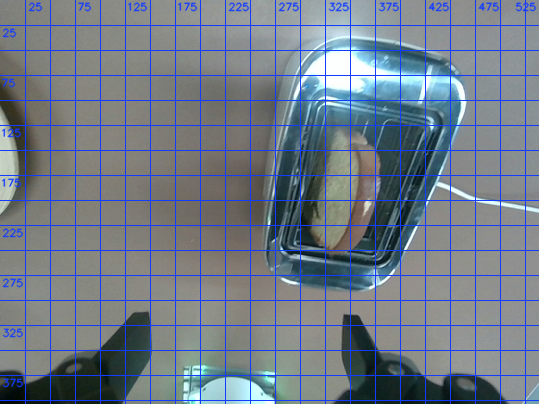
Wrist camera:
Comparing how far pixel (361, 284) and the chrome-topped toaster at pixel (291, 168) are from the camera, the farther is pixel (361, 284).
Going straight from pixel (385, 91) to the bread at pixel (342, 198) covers 9 centimeters.
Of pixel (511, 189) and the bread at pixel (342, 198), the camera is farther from pixel (511, 189).
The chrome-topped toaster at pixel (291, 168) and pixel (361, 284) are 16 centimeters apart.
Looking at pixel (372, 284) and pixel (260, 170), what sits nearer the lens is pixel (372, 284).
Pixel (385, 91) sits 27 centimeters from the camera.
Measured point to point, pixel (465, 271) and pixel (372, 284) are 32 centimeters apart.
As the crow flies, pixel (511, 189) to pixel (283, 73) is 40 centimeters.
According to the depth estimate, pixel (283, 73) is 43 centimeters from the camera.
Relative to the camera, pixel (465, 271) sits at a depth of 58 centimeters.
